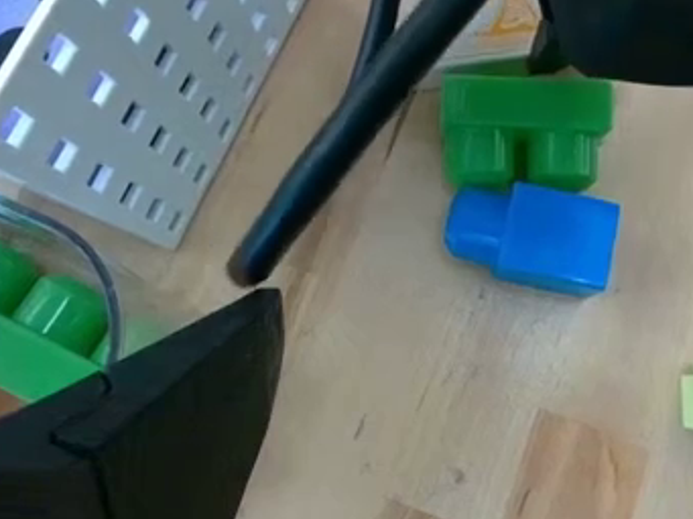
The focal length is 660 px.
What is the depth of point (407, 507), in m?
0.234
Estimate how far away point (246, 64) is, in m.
0.250
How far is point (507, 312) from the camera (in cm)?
25.2
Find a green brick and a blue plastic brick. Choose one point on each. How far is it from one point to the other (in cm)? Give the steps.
Green brick: at (525, 123), depth: about 24.4 cm
Blue plastic brick: at (537, 233), depth: about 22.8 cm
Gap in the image plane: about 4.0 cm
Depth gap = 24.4 - 22.8 = 1.6 cm
Straight-line distance = sqrt(gap in the image plane^2 + depth gap^2) = sqrt(4.0^2 + 1.6^2) = 4.3 cm
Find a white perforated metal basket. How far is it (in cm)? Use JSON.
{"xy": [108, 112], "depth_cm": 18.0}
